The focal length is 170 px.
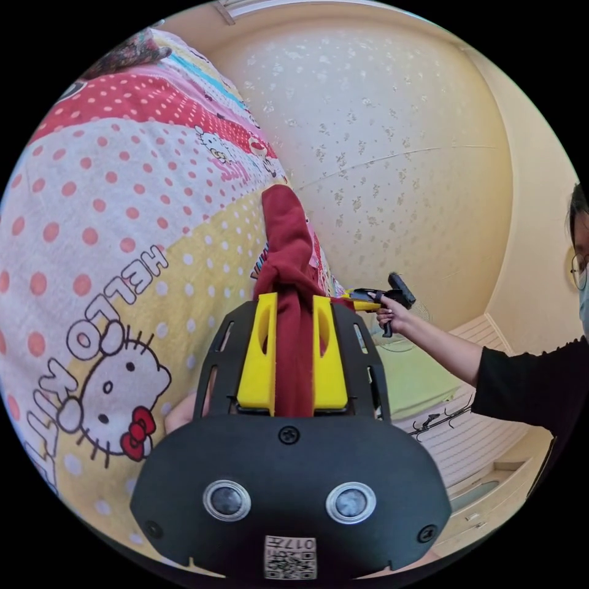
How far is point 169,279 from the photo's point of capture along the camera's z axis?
0.331 ft

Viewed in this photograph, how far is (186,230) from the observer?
12.7 cm

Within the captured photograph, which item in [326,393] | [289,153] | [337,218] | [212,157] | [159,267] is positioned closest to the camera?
[326,393]

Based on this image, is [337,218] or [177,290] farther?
[337,218]

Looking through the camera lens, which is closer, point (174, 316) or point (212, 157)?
point (174, 316)

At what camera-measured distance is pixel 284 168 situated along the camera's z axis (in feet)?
3.62

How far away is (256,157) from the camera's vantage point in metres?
0.52

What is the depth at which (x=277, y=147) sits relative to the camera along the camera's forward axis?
3.259 ft

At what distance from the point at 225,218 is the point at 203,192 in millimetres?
43

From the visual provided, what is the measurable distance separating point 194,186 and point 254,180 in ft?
0.84

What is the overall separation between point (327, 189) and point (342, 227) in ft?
1.21

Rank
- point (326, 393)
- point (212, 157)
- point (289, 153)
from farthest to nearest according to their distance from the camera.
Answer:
1. point (289, 153)
2. point (212, 157)
3. point (326, 393)

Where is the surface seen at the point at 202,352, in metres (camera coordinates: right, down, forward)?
(-0.070, 0.038, 0.113)

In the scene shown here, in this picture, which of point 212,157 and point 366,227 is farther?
point 366,227

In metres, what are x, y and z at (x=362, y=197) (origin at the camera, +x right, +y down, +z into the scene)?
(0.548, -0.871, 1.249)

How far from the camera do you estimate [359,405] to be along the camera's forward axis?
0.199 ft

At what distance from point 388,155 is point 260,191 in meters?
1.38

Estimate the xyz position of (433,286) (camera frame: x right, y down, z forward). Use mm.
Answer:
(1782, -189, 1849)

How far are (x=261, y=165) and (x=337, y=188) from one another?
3.047 feet

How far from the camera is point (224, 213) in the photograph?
7.57 inches

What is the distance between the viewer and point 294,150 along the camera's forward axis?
3.314 feet

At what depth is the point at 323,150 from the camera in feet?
3.31

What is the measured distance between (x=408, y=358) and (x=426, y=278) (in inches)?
51.28
